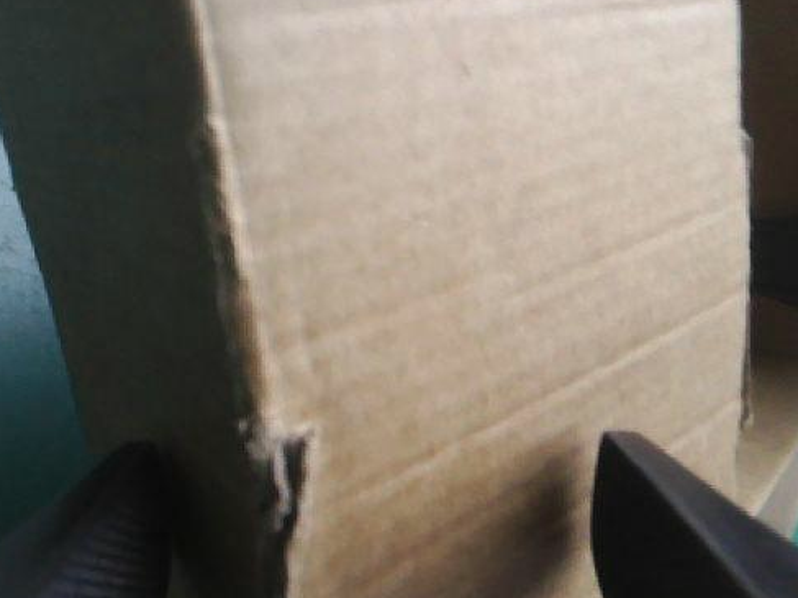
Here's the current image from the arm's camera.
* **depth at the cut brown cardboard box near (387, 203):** 10 cm
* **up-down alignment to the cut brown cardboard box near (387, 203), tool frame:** 5 cm up
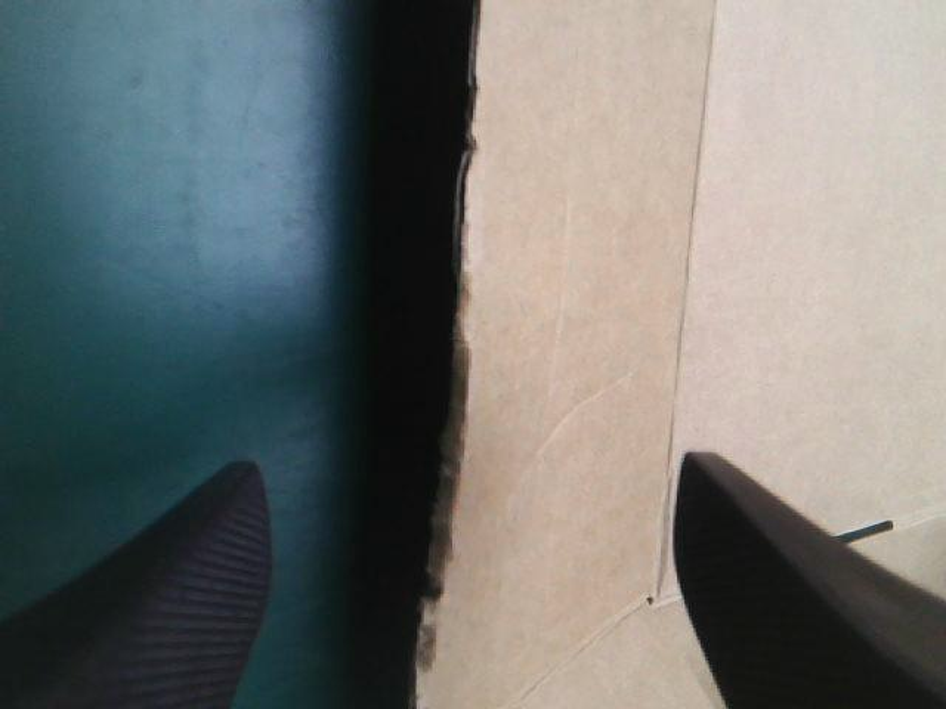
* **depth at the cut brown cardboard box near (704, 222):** 21 cm
